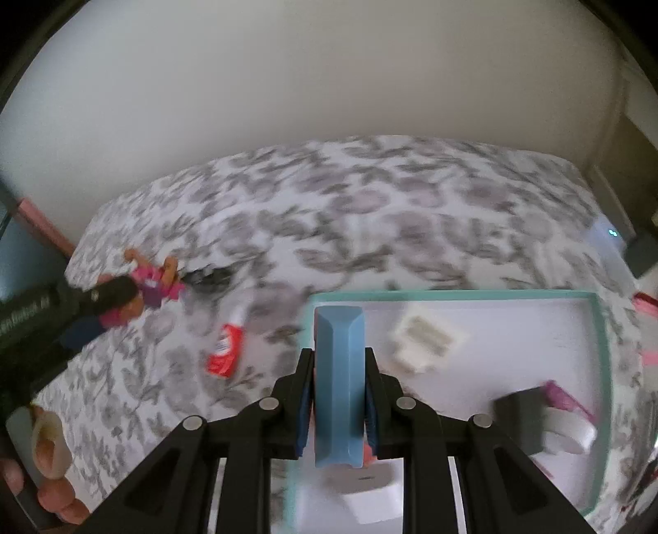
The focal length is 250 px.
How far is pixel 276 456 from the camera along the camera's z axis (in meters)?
0.068

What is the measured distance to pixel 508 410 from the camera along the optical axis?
12.8cm

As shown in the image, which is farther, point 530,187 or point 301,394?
point 530,187

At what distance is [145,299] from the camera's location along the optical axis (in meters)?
0.141

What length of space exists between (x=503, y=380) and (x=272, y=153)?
1.456 ft

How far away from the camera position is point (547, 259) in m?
0.206

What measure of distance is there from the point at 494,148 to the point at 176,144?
0.613 m

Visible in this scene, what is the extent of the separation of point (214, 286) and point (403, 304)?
191 millimetres

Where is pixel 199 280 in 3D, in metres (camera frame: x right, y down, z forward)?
(-0.145, -0.010, 0.247)

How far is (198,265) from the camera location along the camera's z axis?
29.2cm

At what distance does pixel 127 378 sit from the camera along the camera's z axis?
0.241 meters

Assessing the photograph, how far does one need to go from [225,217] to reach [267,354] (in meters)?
0.207

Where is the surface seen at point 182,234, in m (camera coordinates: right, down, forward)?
(-0.230, -0.085, 0.330)

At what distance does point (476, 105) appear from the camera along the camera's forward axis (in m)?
0.281

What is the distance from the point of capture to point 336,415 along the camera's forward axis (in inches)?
3.42

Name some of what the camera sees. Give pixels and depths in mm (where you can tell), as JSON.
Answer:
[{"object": "white block", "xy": [366, 489], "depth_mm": 124}, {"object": "black box", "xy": [520, 415], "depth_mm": 119}, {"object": "teal-rimmed tray", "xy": [452, 293], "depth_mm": 188}, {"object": "light blue block", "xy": [339, 370], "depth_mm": 90}, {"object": "red tube", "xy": [225, 349], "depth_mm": 217}, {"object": "white tape roll", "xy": [570, 431]}]

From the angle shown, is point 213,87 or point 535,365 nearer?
point 535,365

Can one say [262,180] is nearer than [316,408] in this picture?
No
